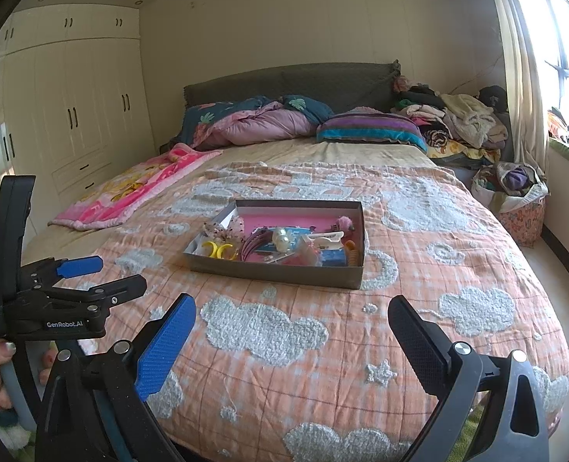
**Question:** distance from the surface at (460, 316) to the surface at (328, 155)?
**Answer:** About 88 centimetres

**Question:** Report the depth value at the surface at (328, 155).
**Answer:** About 101 centimetres

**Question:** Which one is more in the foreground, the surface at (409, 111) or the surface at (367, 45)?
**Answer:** The surface at (409, 111)

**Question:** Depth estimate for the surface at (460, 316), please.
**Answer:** About 25 centimetres

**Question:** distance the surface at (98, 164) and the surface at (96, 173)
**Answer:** About 10 centimetres

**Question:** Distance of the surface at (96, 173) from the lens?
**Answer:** About 186 centimetres

